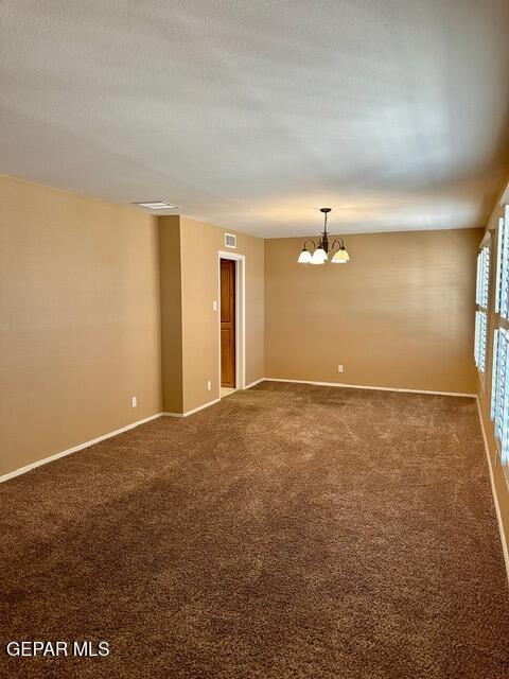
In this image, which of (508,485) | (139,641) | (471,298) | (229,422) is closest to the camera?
(139,641)

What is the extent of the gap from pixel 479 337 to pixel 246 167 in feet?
11.6

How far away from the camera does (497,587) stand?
253 centimetres

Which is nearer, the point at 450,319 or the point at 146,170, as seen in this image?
the point at 146,170

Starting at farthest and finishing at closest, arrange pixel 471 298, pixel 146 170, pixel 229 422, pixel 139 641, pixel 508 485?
pixel 471 298 > pixel 229 422 > pixel 146 170 > pixel 508 485 > pixel 139 641

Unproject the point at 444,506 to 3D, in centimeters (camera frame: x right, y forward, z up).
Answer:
(137, 349, -120)

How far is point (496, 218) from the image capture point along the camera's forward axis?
423cm

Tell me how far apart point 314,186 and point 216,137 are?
4.67 feet

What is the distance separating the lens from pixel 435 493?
12.2 feet

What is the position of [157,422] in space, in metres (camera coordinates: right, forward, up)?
(-1.13, 5.66, -0.97)

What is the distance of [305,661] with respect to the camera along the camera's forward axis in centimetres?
201

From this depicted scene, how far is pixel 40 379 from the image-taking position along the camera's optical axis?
424cm

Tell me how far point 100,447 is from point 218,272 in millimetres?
2911

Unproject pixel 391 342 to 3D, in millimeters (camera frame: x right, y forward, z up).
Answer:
(2099, 7438, -41)

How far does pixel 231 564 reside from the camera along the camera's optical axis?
274 cm

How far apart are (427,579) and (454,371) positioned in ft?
16.4

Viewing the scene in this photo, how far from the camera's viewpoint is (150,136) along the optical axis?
282 cm

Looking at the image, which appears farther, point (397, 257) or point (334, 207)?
point (397, 257)

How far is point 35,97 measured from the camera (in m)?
2.25

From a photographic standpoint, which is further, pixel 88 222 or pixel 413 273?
pixel 413 273

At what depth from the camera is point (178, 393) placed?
231 inches

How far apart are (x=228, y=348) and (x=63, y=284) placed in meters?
3.52

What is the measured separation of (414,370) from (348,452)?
3.11 meters
